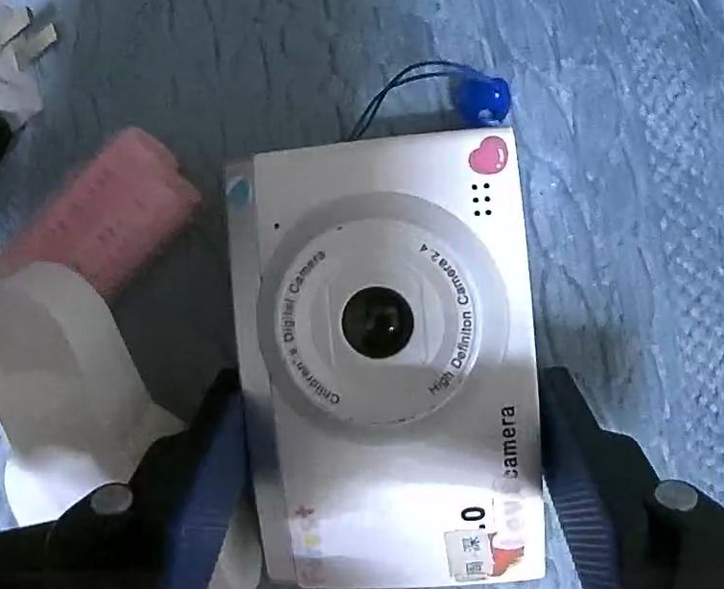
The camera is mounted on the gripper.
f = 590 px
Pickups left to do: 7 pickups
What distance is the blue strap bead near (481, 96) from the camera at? Close to 113 mm.
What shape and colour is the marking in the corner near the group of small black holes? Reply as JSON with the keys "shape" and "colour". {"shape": "heart", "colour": "pink"}
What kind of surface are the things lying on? They are lying on a blue, wrinkled, textured surface that looks like fabric.
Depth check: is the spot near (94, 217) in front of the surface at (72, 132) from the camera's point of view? Yes.
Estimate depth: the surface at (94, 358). I'd estimate 95 mm.
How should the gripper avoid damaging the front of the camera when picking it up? Hold the camera by its side edges and keep the fingers off the lens.
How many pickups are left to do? 7 pickups
